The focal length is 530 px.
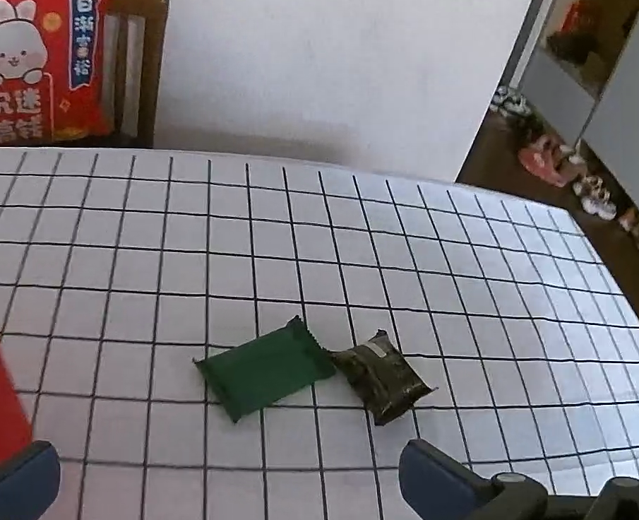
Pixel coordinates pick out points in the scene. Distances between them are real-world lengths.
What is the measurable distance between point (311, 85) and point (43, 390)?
99.3 centimetres

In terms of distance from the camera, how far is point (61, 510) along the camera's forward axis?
0.840ft

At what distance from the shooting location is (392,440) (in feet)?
1.153

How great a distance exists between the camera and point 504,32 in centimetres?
113.3

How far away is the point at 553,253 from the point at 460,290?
0.169 m

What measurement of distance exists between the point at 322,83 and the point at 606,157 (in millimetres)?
1763

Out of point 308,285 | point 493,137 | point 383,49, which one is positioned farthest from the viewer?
point 493,137

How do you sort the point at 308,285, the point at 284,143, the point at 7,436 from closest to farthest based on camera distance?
the point at 7,436 → the point at 308,285 → the point at 284,143

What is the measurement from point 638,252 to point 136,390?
2.454 metres

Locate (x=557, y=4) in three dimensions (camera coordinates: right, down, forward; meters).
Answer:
(1.377, -1.437, 2.503)

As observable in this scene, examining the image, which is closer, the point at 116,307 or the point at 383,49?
the point at 116,307

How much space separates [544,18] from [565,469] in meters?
2.879

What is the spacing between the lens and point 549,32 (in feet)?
8.615

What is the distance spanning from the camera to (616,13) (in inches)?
90.92

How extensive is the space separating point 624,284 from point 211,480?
213.4 cm

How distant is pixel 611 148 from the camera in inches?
86.84

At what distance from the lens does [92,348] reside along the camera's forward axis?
340mm

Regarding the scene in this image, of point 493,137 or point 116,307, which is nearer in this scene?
point 116,307

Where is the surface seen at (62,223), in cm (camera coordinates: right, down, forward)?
(-21.7, -3.5, 41.4)

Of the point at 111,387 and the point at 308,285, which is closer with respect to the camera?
the point at 111,387

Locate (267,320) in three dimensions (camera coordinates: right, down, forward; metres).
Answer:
(-0.039, 0.045, 0.397)

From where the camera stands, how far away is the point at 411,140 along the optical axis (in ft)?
4.345

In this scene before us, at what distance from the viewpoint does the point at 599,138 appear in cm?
228.4
